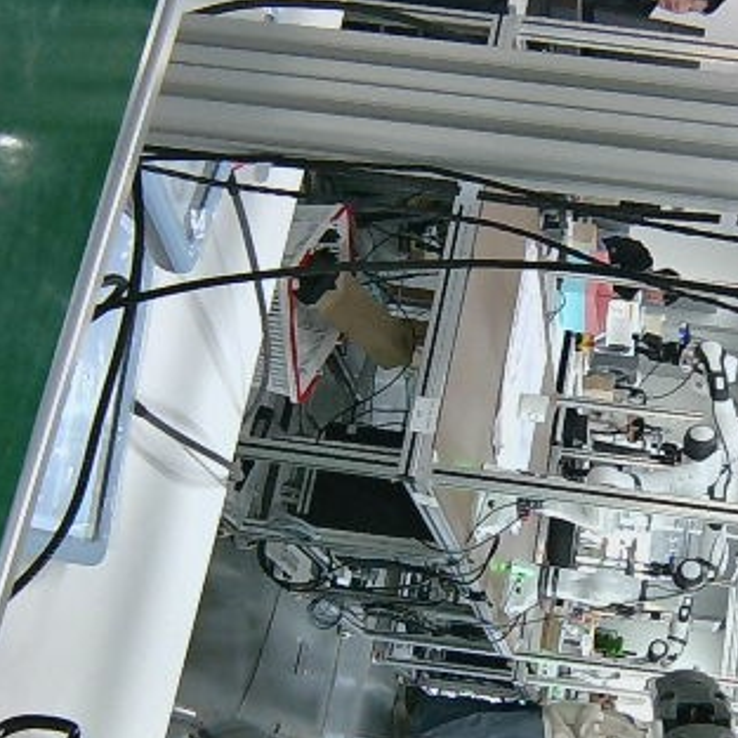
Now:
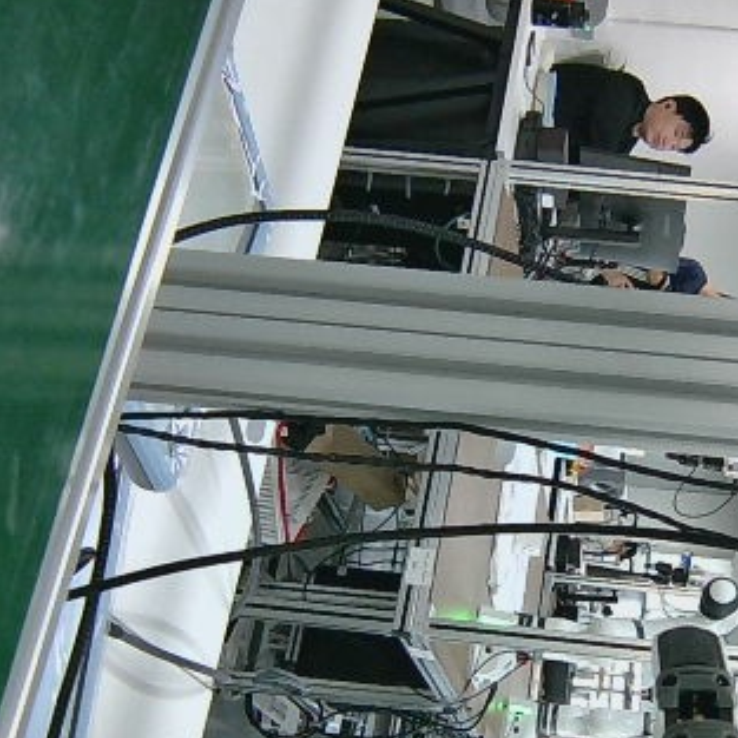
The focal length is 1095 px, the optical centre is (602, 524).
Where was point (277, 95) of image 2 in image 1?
out of view
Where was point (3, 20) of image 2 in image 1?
out of view
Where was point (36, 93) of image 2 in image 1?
out of view
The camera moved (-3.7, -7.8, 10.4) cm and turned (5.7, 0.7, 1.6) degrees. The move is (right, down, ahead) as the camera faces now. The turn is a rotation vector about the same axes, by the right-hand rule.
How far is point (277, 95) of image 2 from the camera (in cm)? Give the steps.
Match in image 1: out of view, so can't triangulate
Depth by eye ≈ 107.2 cm
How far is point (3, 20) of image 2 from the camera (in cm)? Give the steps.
Match in image 1: out of view, so can't triangulate
Depth by eye ≈ 21.8 cm
